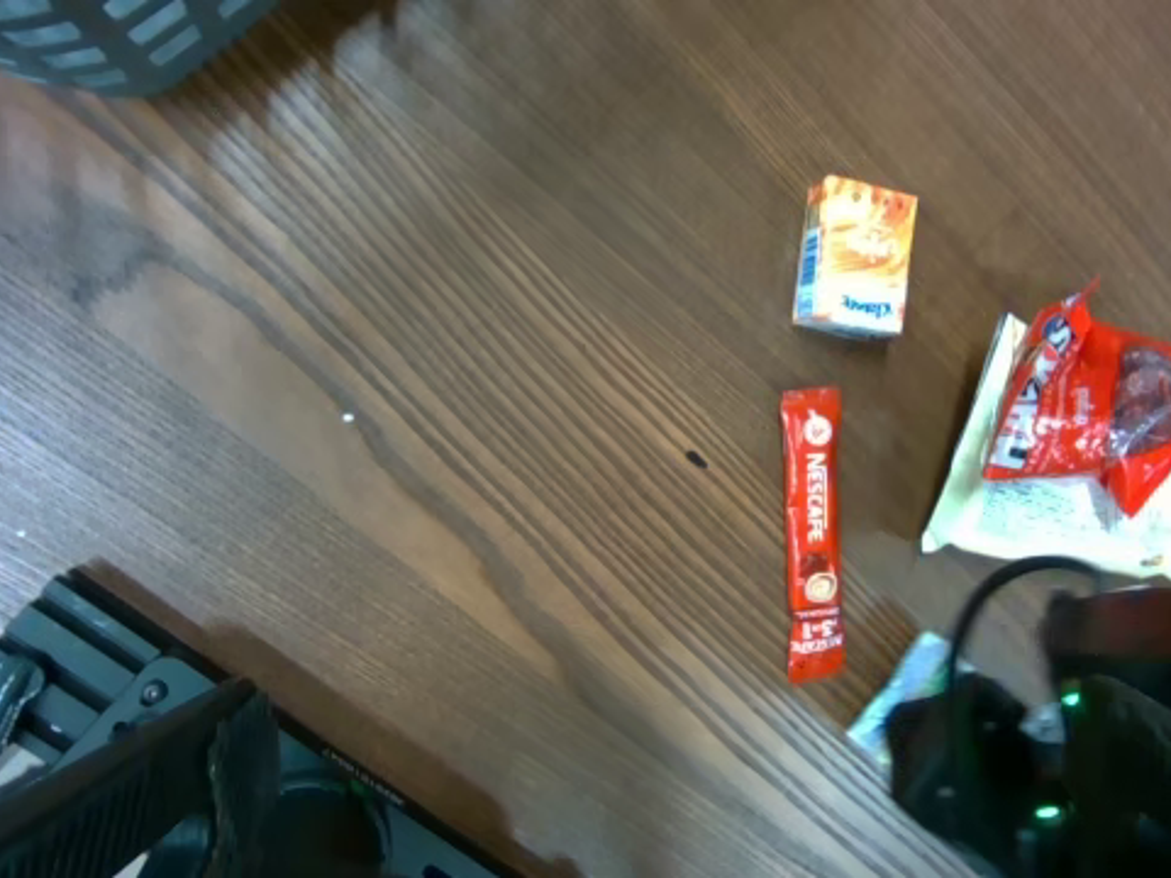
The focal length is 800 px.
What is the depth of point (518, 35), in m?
0.37
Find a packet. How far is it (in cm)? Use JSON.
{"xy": [1113, 389], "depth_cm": 39.6}
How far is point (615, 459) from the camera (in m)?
0.40
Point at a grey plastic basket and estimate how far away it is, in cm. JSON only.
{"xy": [115, 47], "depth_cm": 26.8}
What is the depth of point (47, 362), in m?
0.32
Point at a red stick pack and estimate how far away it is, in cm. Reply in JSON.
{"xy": [808, 406], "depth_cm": 41.3}
